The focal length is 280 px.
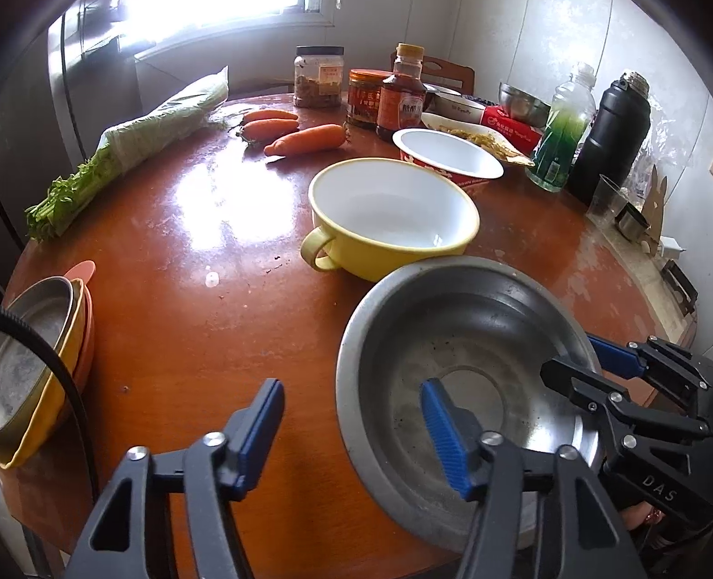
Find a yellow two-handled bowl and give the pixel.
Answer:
[394,216]

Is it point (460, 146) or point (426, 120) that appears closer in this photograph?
point (460, 146)

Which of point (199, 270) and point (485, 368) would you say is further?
point (199, 270)

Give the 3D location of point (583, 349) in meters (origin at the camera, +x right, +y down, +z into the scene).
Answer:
(0.131, 0.031, 0.118)

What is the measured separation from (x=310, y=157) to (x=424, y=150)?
132 millimetres

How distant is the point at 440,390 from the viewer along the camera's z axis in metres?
0.10

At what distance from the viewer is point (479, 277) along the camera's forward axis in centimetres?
14.5

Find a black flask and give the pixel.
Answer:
(612, 134)

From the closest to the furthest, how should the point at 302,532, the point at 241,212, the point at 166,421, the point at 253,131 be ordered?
the point at 302,532
the point at 166,421
the point at 241,212
the point at 253,131

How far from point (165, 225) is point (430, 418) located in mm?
261

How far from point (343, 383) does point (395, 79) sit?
0.38 metres

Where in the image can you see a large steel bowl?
(467, 357)

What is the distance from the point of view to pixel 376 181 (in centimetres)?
21.0

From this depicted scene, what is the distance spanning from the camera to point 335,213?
0.19 m

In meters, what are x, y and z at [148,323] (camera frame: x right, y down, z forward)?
(-0.140, 0.020, 0.149)

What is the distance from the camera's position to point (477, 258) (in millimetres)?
148

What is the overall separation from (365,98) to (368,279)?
1.133 ft

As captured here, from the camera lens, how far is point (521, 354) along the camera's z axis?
14.9cm

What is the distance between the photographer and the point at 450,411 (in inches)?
3.39

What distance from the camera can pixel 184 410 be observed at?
11.9 centimetres
